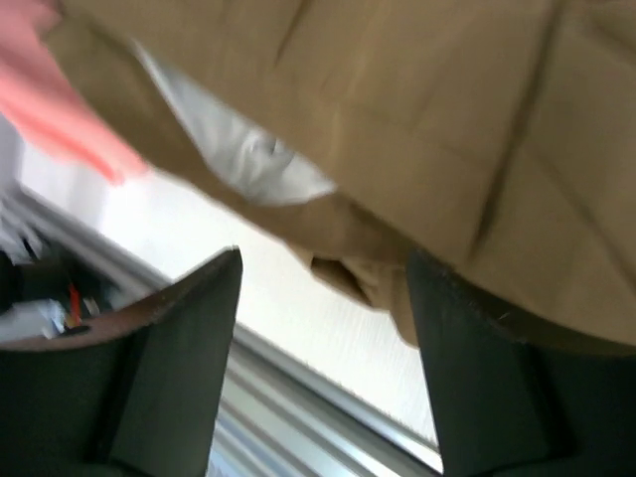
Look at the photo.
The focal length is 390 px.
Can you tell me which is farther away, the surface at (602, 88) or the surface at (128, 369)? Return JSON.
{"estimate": "surface at (602, 88)"}
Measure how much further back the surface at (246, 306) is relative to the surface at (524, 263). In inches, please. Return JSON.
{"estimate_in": 6.3}
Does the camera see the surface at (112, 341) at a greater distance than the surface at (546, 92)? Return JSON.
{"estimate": false}
